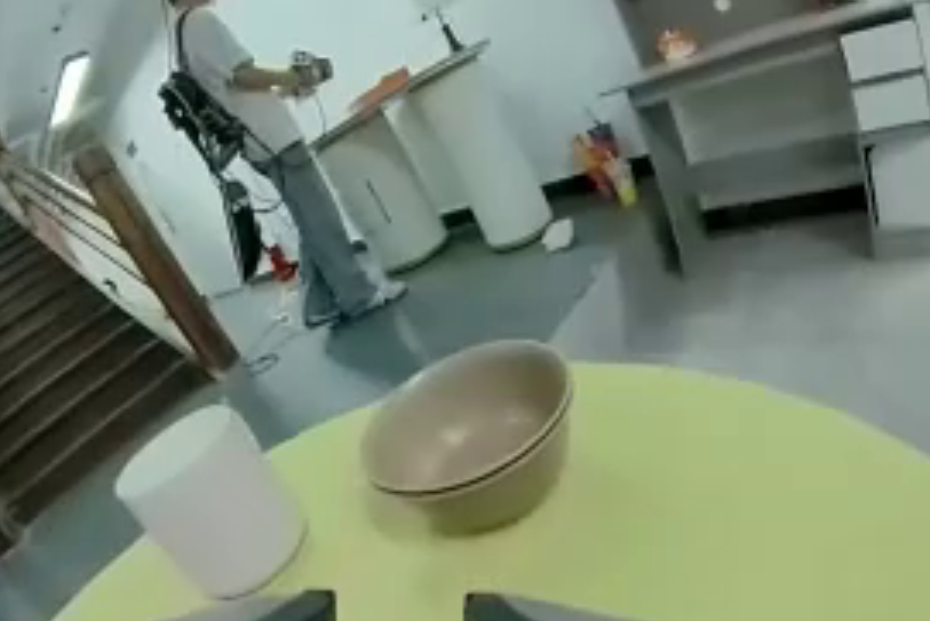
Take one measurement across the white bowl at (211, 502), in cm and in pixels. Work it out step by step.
Actual size ≈ 7.8 cm
Edges: (162, 548), (269, 463)
Size in the image = √((269 - 162)² + (548 - 463)²) = 137 px
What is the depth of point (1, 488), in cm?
201.9
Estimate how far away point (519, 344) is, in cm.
29.5
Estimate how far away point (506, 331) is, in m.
1.407
